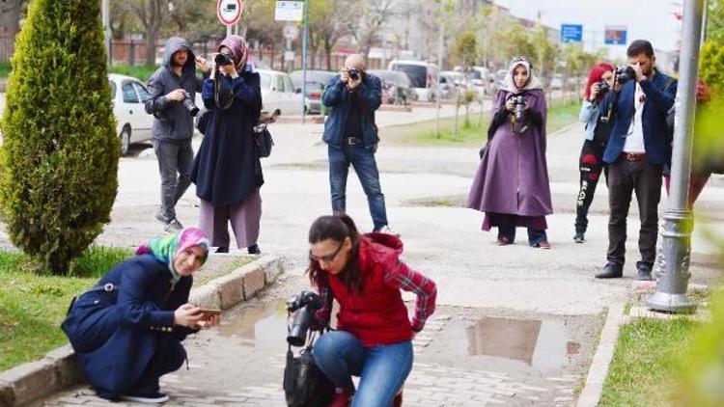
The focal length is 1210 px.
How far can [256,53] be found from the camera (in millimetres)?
76562

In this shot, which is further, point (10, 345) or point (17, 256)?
point (17, 256)

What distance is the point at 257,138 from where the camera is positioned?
33.1 feet

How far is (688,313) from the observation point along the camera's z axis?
7.80 m

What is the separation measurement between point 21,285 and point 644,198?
4.56 meters

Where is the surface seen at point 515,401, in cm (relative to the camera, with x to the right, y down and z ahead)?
(79, 102, 623)

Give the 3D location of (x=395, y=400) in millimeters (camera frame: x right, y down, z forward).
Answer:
(145, 860, 5273)

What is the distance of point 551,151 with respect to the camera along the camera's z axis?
88.4 ft

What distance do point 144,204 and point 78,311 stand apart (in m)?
8.24

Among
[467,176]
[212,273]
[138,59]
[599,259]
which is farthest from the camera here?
[138,59]

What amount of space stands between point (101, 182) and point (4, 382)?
10.5ft

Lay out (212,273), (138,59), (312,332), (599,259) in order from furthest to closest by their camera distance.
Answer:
(138,59) → (599,259) → (212,273) → (312,332)

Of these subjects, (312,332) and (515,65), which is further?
(515,65)

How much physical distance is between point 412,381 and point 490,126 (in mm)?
5361

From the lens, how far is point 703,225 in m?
1.19

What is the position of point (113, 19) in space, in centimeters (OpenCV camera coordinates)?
(-1265, -936, 6162)

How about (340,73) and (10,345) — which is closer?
(10,345)

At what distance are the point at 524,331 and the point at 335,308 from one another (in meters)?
1.31

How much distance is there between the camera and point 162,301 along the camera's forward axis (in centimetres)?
595

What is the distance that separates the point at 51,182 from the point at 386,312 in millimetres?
4009

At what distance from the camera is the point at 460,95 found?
3591 centimetres

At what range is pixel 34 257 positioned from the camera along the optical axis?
336 inches

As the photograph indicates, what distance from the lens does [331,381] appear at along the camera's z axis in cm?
511
